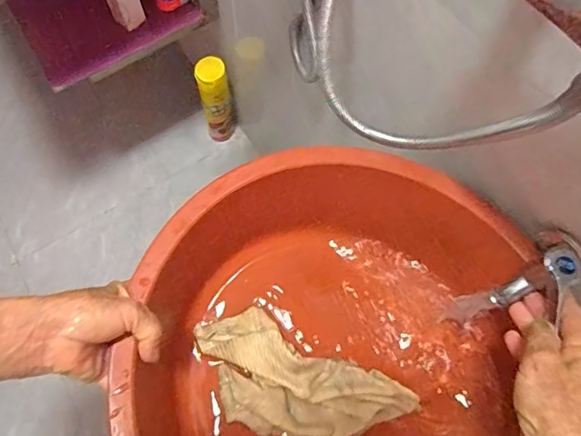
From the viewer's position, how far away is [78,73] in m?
0.765

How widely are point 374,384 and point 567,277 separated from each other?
0.202m

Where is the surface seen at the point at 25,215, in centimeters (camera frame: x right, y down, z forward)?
(-65.8, -0.6, 113.1)

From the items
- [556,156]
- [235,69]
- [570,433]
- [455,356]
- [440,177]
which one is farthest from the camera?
[235,69]

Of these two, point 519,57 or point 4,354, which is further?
point 519,57

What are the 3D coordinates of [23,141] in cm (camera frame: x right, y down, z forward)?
(-72.1, -20.4, 120.3)

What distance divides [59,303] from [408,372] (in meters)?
0.354

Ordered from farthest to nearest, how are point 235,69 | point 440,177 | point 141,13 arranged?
point 235,69 > point 141,13 > point 440,177

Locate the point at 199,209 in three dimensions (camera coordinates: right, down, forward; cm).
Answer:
(-8.4, -0.9, 42.9)

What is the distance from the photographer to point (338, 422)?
49.0cm

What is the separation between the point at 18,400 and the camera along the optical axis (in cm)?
99.6

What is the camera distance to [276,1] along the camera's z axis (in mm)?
877

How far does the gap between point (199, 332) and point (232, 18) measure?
66.7 centimetres

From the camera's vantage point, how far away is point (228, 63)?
1.020 metres

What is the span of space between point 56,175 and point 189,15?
0.609 meters

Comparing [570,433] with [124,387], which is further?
[124,387]

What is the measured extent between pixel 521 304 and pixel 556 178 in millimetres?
108

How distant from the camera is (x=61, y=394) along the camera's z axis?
1.010m

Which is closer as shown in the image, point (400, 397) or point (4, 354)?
point (4, 354)

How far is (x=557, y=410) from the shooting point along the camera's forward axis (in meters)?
0.323

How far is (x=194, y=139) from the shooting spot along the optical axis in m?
1.188

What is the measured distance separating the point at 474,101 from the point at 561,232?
0.136 m

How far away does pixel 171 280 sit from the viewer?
507 mm
